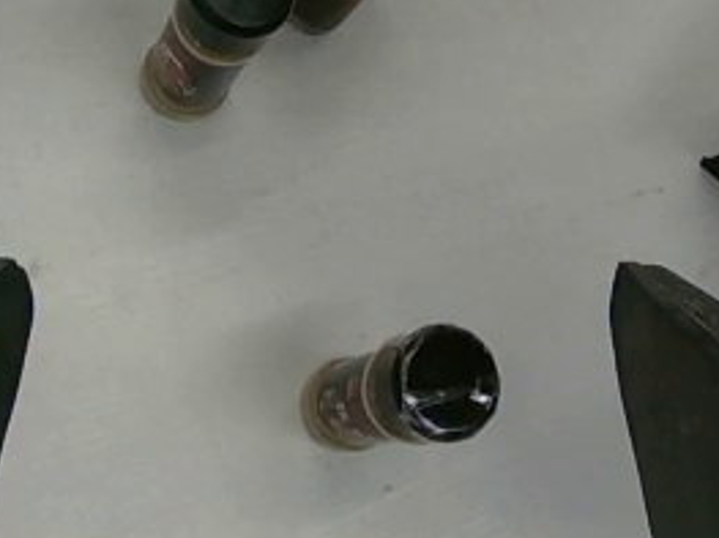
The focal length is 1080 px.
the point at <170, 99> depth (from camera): 45.5 cm
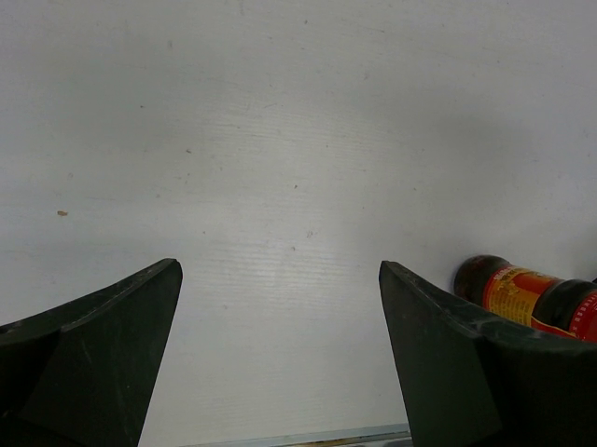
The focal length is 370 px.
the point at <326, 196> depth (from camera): 33.2 cm
